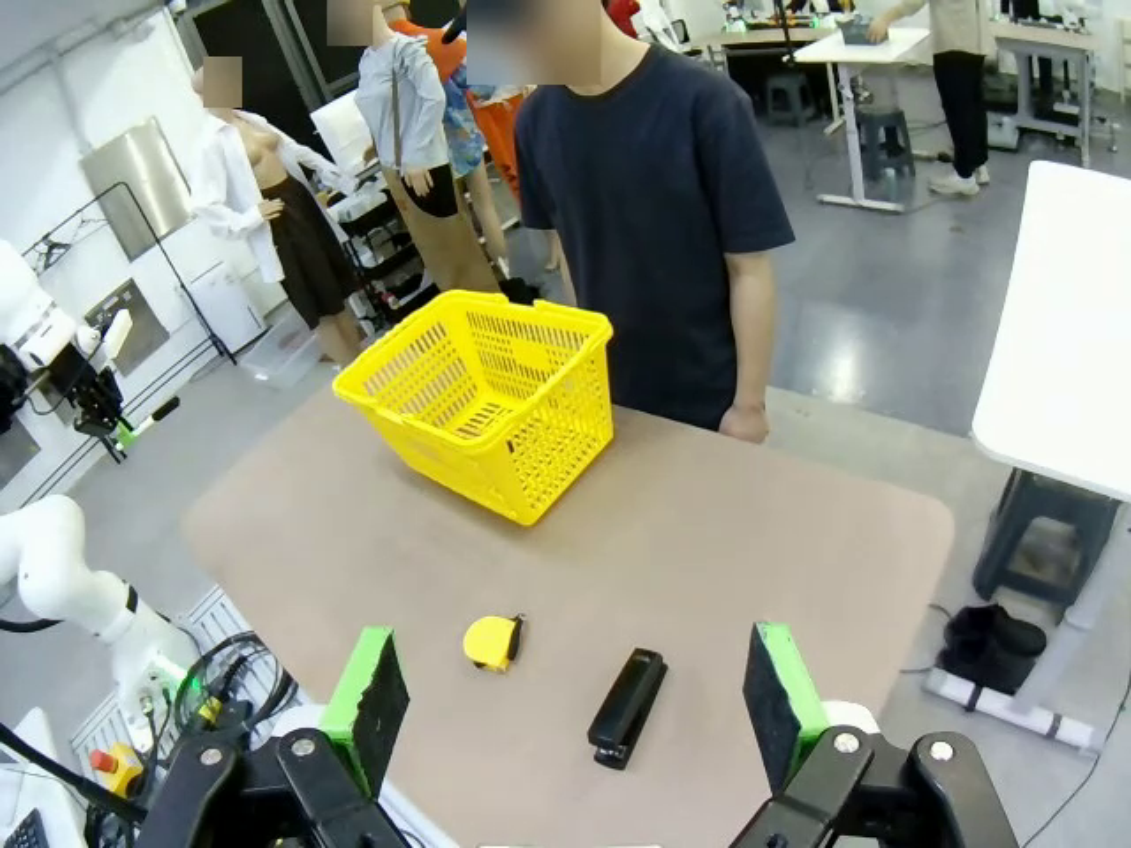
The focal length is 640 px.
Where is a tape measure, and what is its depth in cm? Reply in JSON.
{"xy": [490, 642], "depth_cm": 70.3}
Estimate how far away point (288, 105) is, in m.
3.480
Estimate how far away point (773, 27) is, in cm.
320.1
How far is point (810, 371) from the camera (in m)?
2.170
